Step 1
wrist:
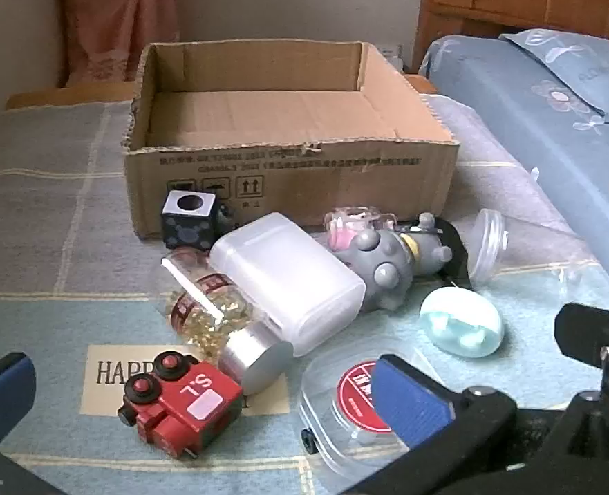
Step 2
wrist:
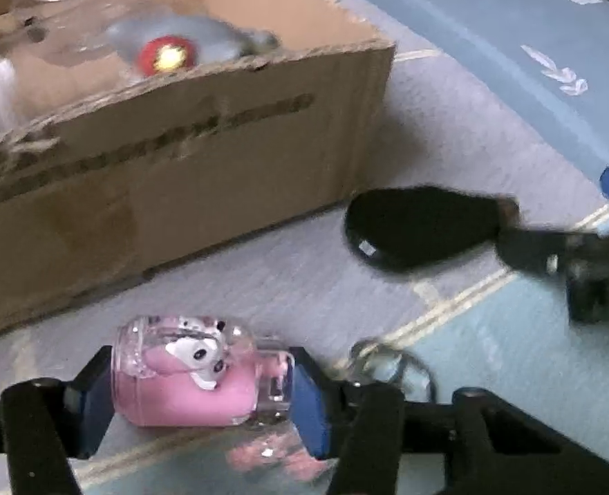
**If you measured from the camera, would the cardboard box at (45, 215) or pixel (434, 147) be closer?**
the cardboard box at (45, 215)

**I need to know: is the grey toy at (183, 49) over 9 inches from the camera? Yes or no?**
no

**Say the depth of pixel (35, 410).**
3.2 inches

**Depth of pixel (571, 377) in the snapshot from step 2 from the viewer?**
7.2 inches

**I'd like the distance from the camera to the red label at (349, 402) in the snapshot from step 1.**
9.6 inches

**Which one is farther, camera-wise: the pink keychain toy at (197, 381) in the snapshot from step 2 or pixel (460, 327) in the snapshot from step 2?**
pixel (460, 327) in the snapshot from step 2

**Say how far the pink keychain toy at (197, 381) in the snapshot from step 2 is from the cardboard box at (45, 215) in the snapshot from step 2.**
2.5 inches

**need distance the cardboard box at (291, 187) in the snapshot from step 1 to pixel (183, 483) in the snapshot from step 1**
8.5 inches

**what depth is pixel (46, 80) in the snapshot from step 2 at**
9.0 inches

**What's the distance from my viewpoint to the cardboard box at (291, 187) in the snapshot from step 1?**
14.6 inches

